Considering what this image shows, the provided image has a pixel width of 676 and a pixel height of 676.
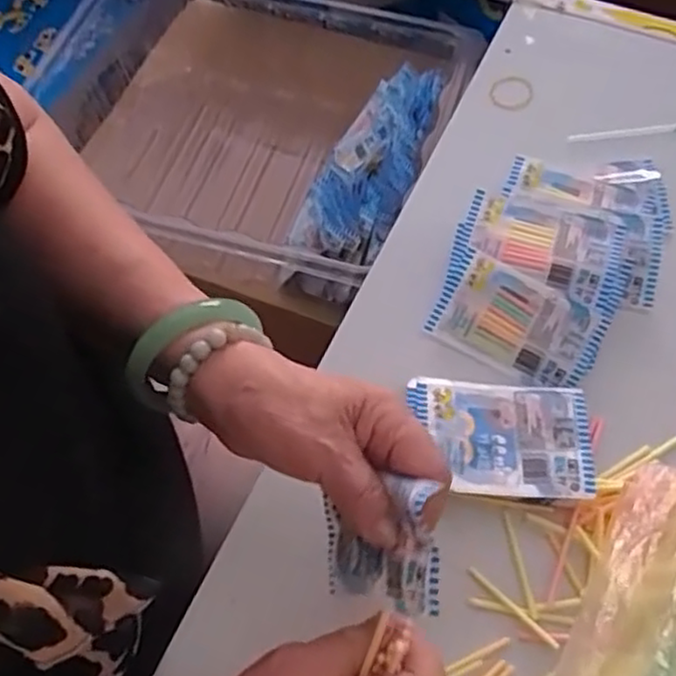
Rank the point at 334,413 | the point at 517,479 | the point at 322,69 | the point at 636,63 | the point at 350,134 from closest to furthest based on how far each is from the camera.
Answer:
the point at 334,413 < the point at 517,479 < the point at 636,63 < the point at 350,134 < the point at 322,69

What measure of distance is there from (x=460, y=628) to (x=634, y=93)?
0.436 metres

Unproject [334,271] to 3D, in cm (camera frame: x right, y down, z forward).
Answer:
(-0.4, -6.0, 63.0)

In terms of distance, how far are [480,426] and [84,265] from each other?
0.246 meters

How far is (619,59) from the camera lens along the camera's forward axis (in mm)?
590

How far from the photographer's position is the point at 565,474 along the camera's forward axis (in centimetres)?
40.8

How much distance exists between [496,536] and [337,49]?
74.9 centimetres

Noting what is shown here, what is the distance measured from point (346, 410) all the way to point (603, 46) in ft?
1.498

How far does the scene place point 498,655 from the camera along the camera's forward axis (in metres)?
0.386

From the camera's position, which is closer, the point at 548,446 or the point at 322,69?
the point at 548,446

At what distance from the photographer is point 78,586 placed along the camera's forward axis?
0.972ft

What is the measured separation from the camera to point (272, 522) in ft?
1.389

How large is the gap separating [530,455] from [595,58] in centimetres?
37.0

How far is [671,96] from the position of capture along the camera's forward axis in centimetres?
56.0

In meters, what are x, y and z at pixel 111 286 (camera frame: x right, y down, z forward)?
(-0.117, -0.026, 0.361)

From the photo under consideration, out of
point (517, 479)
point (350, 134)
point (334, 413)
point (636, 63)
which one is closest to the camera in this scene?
point (334, 413)

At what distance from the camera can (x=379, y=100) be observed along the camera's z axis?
80.9 cm

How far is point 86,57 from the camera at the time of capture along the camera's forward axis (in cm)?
100.9

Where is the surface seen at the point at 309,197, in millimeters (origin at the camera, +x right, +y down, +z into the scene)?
(-30, -147, 732)

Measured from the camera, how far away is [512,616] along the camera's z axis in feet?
1.291

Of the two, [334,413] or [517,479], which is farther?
[517,479]

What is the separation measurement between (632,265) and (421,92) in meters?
0.390

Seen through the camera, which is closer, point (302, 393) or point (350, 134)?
point (302, 393)
